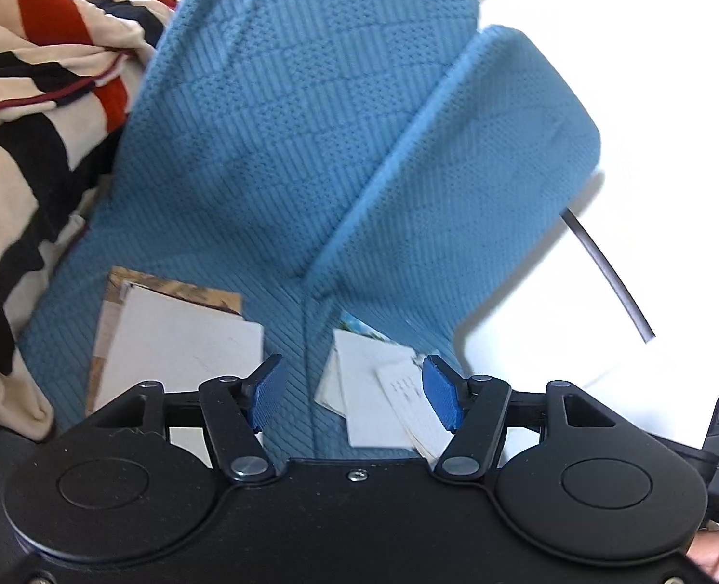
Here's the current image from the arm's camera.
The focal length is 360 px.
- more distant of pixel <597, 259> / pixel <667, 293>: pixel <597, 259>
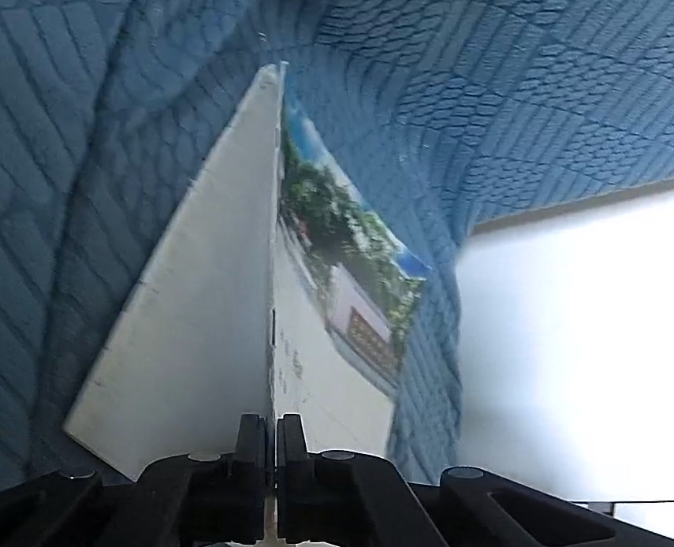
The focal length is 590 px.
- more distant of pixel <195, 65> / pixel <296, 232>: pixel <296, 232>
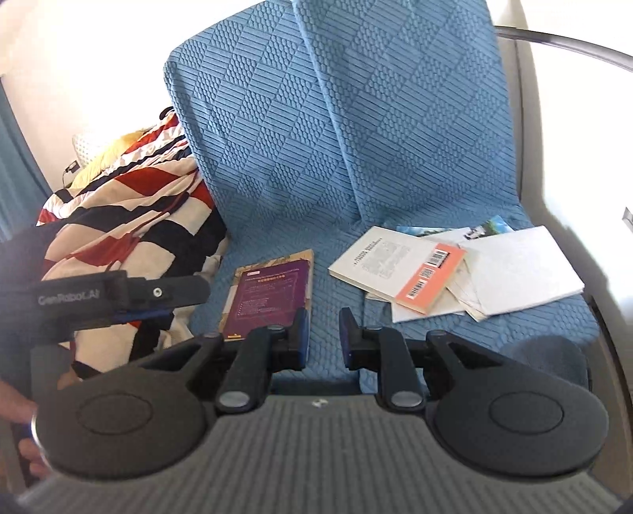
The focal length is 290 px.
- more distant of pixel <561, 144> / pixel <122, 189>: pixel <122, 189>
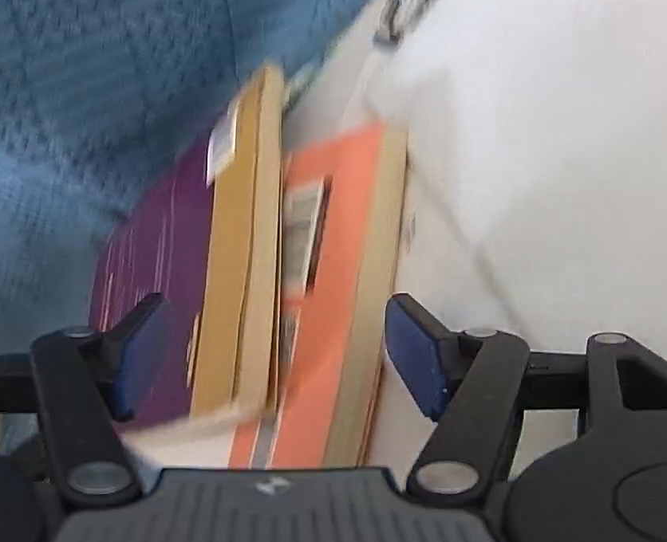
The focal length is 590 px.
- more distant of pixel <126, 26> / pixel <13, 204>: pixel <13, 204>
